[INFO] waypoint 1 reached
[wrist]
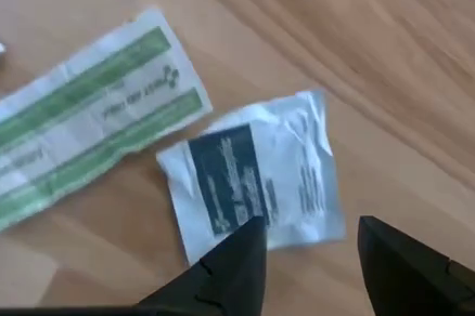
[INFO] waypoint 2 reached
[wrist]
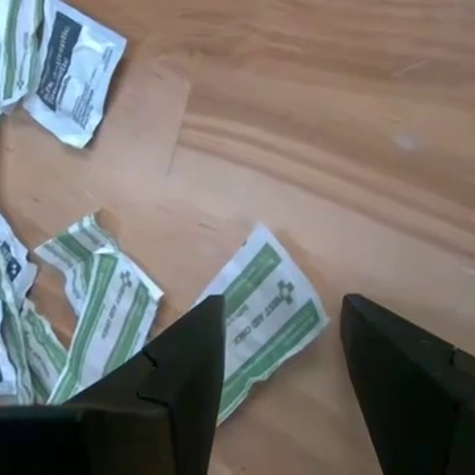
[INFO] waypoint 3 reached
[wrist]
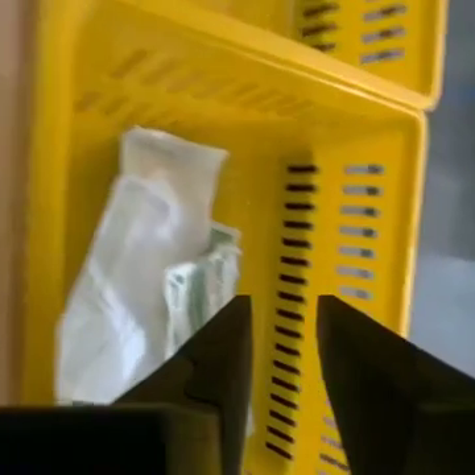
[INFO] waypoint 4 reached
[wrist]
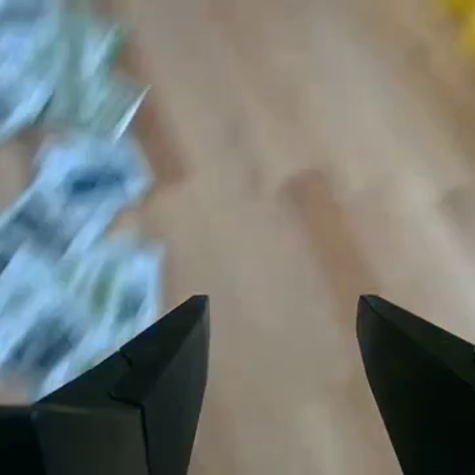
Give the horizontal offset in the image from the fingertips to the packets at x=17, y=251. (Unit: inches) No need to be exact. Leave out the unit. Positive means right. -5
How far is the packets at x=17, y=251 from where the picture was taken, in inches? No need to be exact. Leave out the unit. 9
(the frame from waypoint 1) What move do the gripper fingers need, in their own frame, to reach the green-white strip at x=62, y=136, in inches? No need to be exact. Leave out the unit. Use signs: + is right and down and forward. (-3, -1, +0)
